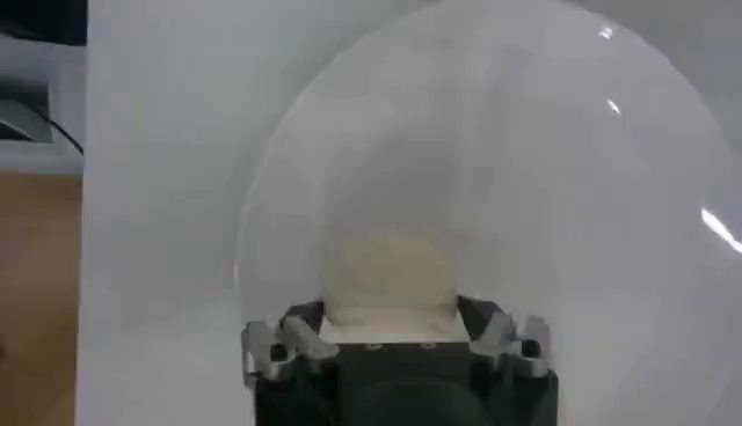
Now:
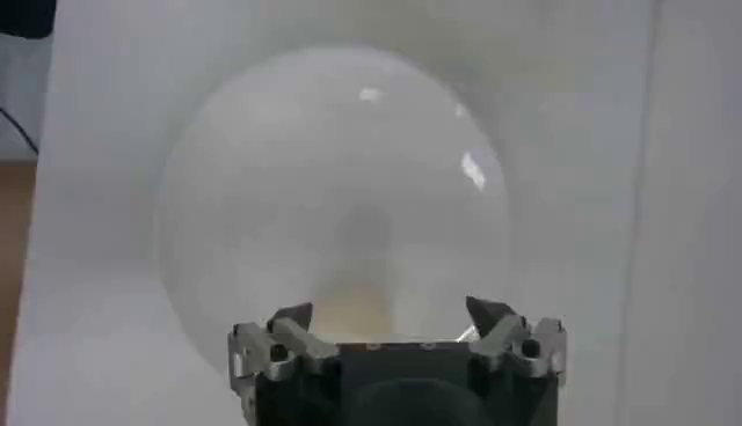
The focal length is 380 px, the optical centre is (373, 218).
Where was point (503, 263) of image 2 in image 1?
[710, 295]
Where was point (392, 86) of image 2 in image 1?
[555, 51]
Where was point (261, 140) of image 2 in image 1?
[373, 146]
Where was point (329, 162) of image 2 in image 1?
[467, 169]
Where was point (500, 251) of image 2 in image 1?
[705, 279]
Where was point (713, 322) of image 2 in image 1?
out of view
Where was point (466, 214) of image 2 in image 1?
[656, 229]
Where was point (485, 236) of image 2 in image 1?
[683, 259]
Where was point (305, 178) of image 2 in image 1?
[435, 195]
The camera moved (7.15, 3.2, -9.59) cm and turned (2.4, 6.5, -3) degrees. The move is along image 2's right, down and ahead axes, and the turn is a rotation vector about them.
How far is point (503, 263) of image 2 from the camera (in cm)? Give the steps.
In image 1: (710, 295)
Lens distortion: small
Corrected for the turn = (710, 295) rotated by (-2.4, -6.5, 3) degrees = (638, 320)
Parallax in x = 638 - 503 = 135 px
Pixels from centre = 638 - 373 = 265 px
Depth = (focal length * move right - pixels from centre * move ahead) / parallax = (380 * 7.15 - 265 * (-9.59)) / 135 = (2717 - (-2541.35)) / 135 = 5258.35 / 135 = 39.0 cm
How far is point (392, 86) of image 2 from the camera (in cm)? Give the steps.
In image 1: (555, 51)
Lens distortion: small
Corrected for the turn = (555, 51) rotated by (-2.4, -6.5, 3) degrees = (509, 85)
Parallax in x = 509 - 392 = 117 px
Pixels from centre = 509 - 373 = 136 px
Depth = (focal length * move right - pixels from centre * move ahead) / parallax = (380 * 7.15 - 136 * (-9.59)) / 117 = (2717 - (-1304.24)) / 117 = 4021.24 / 117 = 34.4 cm
